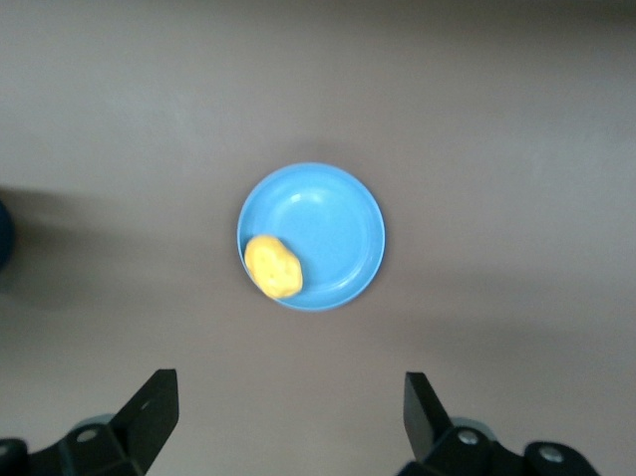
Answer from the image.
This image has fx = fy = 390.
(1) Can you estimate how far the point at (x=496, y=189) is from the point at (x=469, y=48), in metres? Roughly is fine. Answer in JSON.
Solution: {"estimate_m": 0.19}
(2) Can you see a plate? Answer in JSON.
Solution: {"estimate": true}
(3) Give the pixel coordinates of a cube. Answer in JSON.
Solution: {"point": null}
